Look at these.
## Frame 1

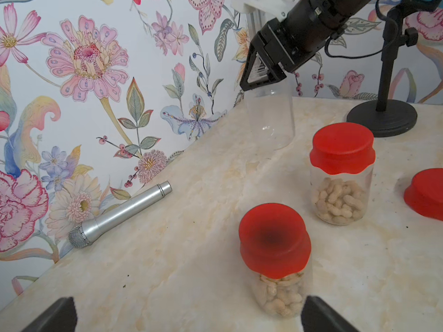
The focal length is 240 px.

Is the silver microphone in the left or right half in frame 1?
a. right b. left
b. left
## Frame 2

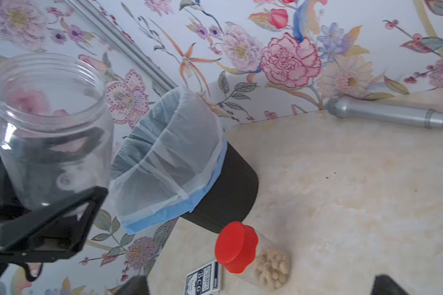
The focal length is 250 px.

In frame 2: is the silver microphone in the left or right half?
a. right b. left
a. right
